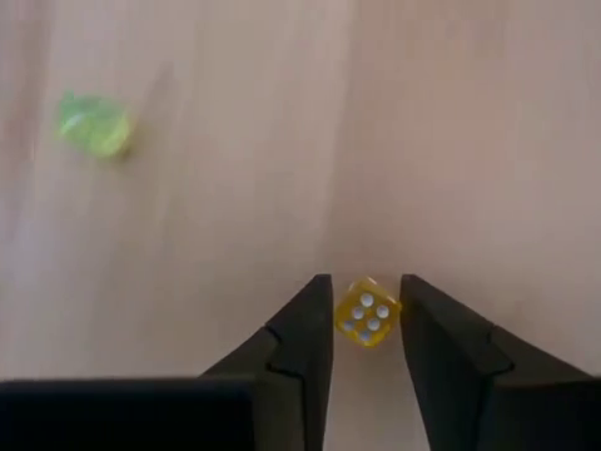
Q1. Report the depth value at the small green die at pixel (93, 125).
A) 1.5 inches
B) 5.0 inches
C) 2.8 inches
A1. B

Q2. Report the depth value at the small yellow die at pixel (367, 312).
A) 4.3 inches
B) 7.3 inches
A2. A

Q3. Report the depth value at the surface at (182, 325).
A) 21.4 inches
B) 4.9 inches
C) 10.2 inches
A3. B

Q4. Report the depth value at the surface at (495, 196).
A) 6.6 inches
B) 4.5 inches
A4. B

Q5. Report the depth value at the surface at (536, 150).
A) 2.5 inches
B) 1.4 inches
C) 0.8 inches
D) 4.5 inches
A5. D

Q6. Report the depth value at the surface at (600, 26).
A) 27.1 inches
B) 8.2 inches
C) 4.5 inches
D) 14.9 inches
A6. C

